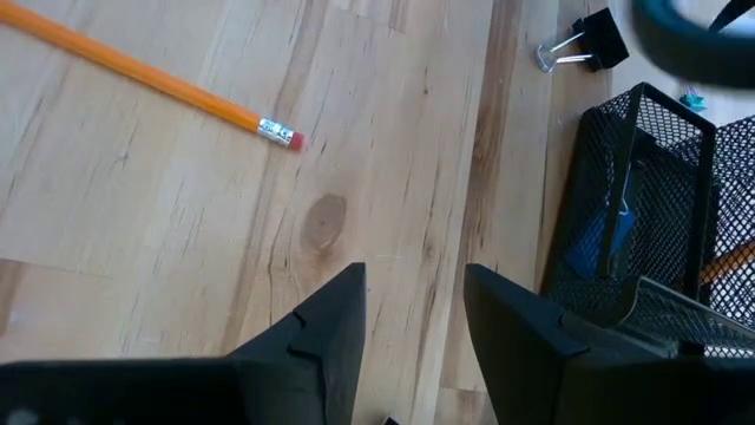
**After turning this image a quarter turn counterclockwise, is the orange pencil @ (30, 24) above or below the black binder clip @ (604, 51)?**
below

**If a detector's box for the orange pencil @ (30, 24) landed squarely on the black binder clip @ (604, 51), is the box displaced to the left or right of where it belongs?**
right

